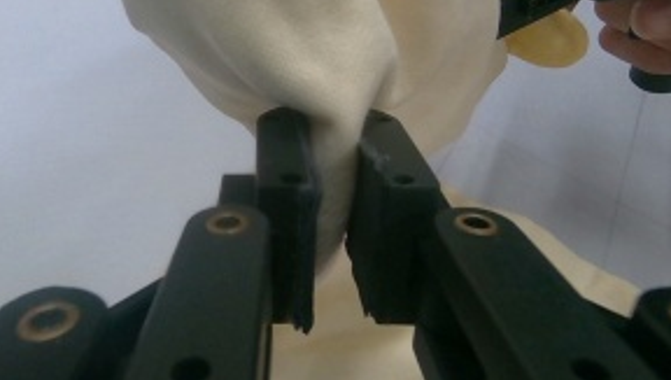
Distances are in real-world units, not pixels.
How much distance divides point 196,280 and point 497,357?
0.123 ft

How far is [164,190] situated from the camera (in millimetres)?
228

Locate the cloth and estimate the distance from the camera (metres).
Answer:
[308, 24], 0.100 metres

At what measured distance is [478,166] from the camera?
0.285m

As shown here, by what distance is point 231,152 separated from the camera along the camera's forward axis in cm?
25.1

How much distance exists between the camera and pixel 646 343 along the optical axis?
66 mm

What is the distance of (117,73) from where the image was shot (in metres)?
0.268

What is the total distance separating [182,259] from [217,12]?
53mm

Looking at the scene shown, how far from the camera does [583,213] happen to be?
0.918 feet

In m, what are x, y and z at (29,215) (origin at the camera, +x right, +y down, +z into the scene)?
(-0.130, 0.011, 0.204)

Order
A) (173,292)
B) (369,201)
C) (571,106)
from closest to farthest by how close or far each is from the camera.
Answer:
(173,292)
(369,201)
(571,106)

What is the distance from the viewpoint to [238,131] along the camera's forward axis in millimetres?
262

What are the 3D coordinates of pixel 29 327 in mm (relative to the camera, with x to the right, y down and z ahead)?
(-37, 17, 58)

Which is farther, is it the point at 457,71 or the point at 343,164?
the point at 457,71

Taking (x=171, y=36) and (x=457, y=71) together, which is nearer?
(x=171, y=36)

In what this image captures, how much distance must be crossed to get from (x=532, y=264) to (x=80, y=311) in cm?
6.0

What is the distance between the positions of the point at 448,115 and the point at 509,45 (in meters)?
0.047

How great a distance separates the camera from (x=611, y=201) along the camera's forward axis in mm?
292
